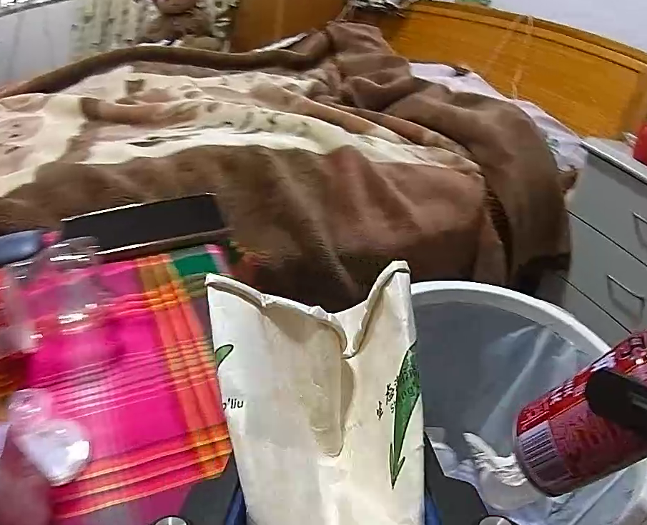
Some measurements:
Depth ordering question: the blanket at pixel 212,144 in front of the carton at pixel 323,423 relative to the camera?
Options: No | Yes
No
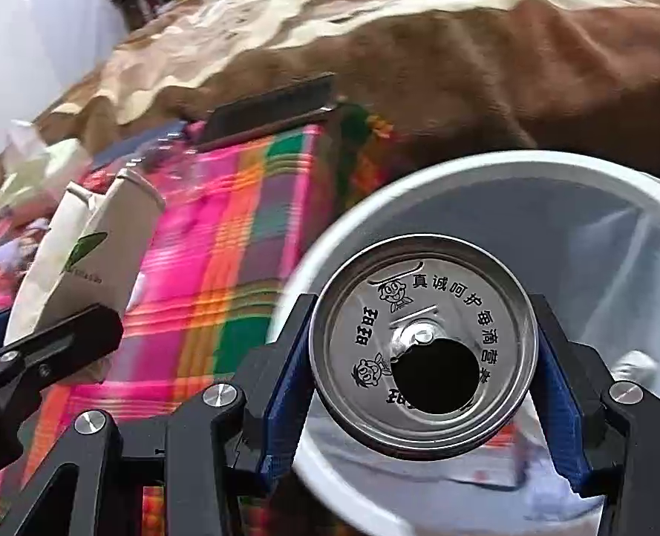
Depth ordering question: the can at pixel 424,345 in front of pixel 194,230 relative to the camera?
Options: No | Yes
Yes
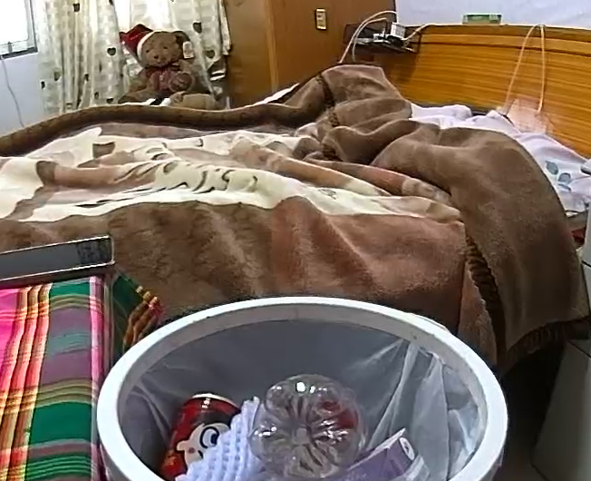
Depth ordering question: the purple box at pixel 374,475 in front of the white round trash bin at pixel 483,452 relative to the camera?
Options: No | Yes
No
